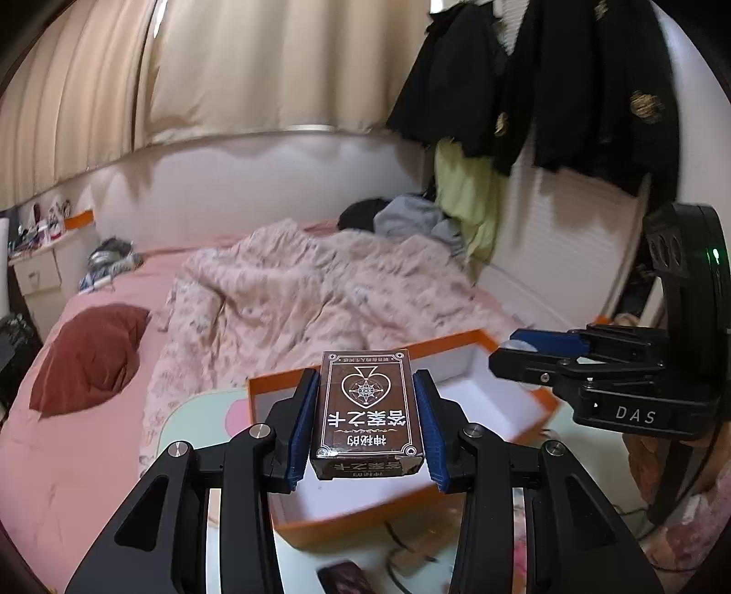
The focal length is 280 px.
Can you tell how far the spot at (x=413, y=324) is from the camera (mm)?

729 millimeters

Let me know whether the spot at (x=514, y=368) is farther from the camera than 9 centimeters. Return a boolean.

True

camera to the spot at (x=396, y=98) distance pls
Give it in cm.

112.4 centimeters

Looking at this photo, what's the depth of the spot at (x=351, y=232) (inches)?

48.3 inches

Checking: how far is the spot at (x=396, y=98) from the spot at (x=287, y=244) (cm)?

94.0 centimeters

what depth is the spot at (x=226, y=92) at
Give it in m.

0.884 meters

